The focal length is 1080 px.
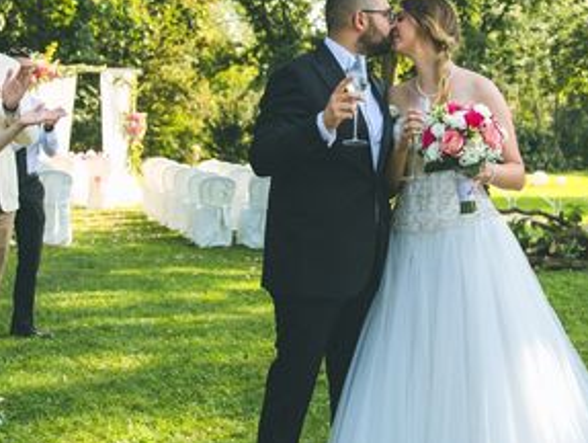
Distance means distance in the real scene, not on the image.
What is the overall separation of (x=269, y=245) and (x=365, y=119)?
72 cm

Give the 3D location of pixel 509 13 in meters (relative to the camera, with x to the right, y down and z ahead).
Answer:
(10.09, -9.80, 49.57)

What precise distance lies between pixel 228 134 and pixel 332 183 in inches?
1486

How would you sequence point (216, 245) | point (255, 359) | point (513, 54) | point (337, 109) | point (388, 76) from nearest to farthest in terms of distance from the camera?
point (337, 109)
point (255, 359)
point (216, 245)
point (388, 76)
point (513, 54)

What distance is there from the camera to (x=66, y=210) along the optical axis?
17.6 meters

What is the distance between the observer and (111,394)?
26.1 feet

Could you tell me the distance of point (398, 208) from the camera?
518cm

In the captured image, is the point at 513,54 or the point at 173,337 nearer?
the point at 173,337

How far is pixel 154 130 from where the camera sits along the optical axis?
124 ft

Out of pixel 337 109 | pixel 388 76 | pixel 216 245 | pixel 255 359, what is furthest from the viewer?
pixel 388 76

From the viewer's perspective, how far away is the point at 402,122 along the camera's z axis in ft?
16.2

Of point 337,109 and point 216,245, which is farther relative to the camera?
point 216,245

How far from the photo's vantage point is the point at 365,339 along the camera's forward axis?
5.13m

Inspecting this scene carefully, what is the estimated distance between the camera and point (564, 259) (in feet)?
46.5

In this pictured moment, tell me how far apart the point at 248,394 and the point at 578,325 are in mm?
3843

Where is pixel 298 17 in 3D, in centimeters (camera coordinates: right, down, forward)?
(17, -827, 4357)

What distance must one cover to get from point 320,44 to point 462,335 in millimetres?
1491

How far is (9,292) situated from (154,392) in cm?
555

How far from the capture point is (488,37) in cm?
4936

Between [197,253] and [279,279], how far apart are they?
1165 cm

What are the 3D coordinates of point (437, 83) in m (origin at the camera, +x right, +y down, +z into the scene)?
(0.68, -0.66, 5.08)

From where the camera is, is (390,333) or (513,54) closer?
(390,333)

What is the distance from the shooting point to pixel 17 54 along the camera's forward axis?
11279mm
